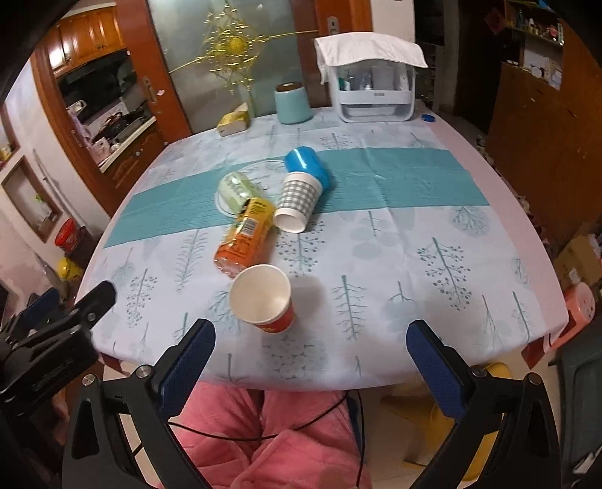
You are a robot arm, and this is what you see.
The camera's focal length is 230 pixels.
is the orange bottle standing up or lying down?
It's lying on its side.
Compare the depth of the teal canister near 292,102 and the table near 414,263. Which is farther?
the teal canister
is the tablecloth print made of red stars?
No, the print is plants and leafy branches in teal and grey tones.
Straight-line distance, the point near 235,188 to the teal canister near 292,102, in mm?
around 452 millimeters
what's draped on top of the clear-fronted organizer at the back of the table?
a white cloth
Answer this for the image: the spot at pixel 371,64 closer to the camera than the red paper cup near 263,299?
no
